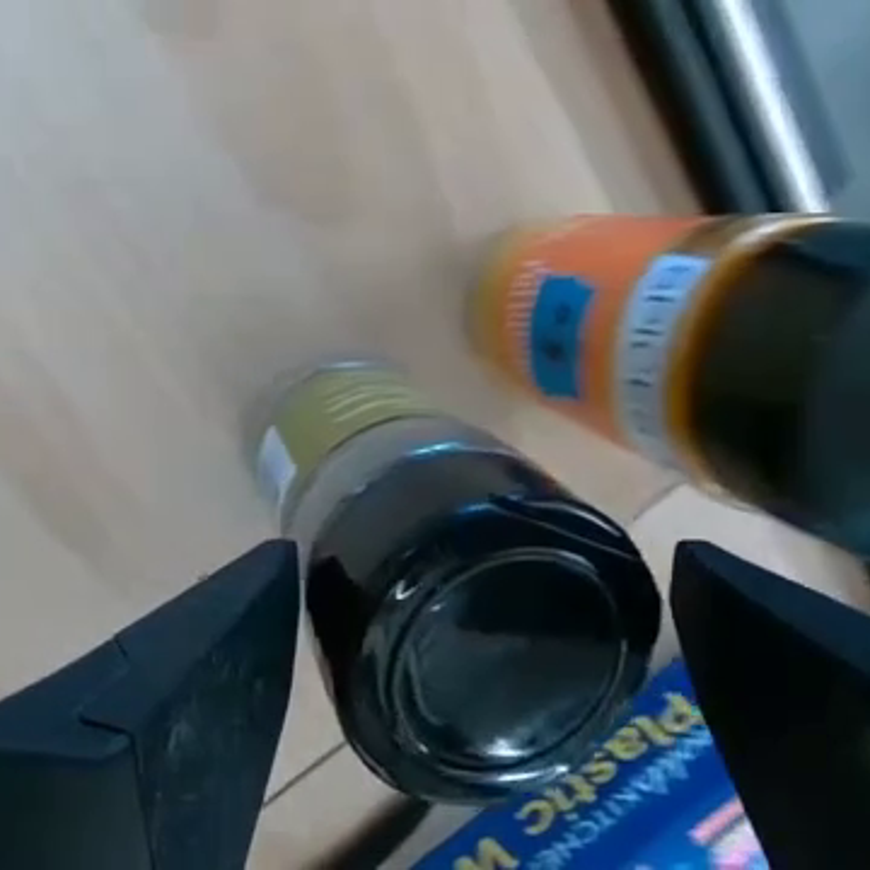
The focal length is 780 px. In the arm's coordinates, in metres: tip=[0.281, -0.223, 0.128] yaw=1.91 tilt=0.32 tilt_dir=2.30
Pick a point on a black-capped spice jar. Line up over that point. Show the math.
Black-capped spice jar: pixel (479, 634)
Where the gripper would land: (492, 571)
Error right in the image: about -0.008 m
Error up in the image: about 0.000 m
Image right, in the arm's axes = (cos(yaw), sin(yaw)) = (cos(1.91), sin(1.91)) = (-0.333, 0.943)
Image up, in the arm's axes = (-sin(yaw), cos(yaw)) = (-0.943, -0.333)
Move = error right * image right + error up * image up = -0.008 * (-0.333, 0.943) + 0.000 * (-0.943, -0.333) = (0.003, -0.008) m
Target = tip + move = (0.281, -0.223) + (0.003, -0.008) = (0.284, -0.231) m
Length of the move = sqrt(0.003^2 + (-0.008)^2) = 0.009 m
Lined up before moving (within 0.02 m)? 0.009 < 0.02, so yes
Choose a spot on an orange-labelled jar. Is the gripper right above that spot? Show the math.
Orange-labelled jar: pixel (689, 339)
Where the gripper would land: (492, 571)
Error right in the image: about 0.035 m
Error up in the image: about 0.030 m
Image right, in the arm's axes = (cos(yaw), sin(yaw)) = (cos(1.91), sin(1.91)) = (-0.333, 0.943)
Image up, in the arm's axes = (-sin(yaw), cos(yaw)) = (-0.943, -0.333)
Move = error right * image right + error up * image up = 0.035 * (-0.333, 0.943) + 0.030 * (-0.943, -0.333) = (-0.040, 0.023) m
Target = tip + move = (0.281, -0.223) + (-0.040, 0.023) = (0.241, -0.200) m
Length of the move = sqrt((-0.040)^2 + 0.023^2) = 0.046 m
Lined up (within 0.02 m)? 0.046 >= 0.02, so no
